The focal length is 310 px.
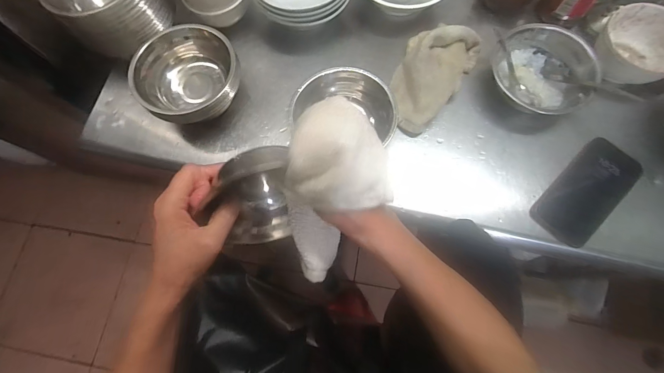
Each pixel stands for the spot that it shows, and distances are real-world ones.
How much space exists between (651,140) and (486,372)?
0.504 meters

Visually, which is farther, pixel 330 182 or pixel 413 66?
pixel 413 66

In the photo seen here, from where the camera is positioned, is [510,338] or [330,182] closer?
[330,182]

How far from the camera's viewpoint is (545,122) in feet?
1.594

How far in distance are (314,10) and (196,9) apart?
0.623ft

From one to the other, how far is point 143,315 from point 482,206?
0.429 meters

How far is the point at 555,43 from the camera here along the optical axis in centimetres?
49.2

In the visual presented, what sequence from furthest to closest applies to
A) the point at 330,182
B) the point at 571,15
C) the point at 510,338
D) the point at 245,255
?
the point at 245,255 → the point at 571,15 → the point at 510,338 → the point at 330,182

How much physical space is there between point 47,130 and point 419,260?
1454 mm

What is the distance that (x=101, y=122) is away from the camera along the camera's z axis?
0.509 meters

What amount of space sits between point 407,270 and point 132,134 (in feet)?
1.548

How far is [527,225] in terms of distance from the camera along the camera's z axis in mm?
443

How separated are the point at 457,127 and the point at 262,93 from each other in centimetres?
31.6

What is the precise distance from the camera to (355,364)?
462 millimetres

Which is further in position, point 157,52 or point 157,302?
point 157,52

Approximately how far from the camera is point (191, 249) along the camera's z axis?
10.40 inches

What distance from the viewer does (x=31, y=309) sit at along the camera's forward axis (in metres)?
1.155

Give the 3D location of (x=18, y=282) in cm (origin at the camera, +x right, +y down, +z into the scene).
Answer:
(-115.9, 35.7, 116.2)

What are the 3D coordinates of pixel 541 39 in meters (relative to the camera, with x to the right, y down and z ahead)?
(0.324, -0.227, 0.484)

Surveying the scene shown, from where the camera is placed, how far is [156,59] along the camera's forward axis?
0.470 m

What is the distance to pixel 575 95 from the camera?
18.43 inches

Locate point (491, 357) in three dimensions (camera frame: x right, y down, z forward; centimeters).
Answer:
(14.7, 15.8, 28.9)

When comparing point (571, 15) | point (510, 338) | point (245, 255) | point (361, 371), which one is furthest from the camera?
point (245, 255)
